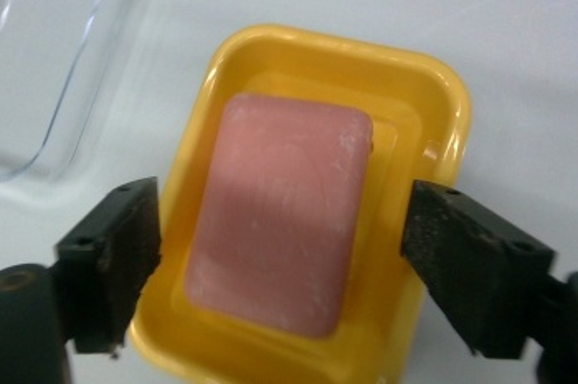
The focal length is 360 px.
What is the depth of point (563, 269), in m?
0.134
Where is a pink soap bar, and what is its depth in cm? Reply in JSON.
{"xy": [266, 272], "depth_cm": 11.3}
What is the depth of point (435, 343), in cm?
13.8
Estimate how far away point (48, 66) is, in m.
0.193
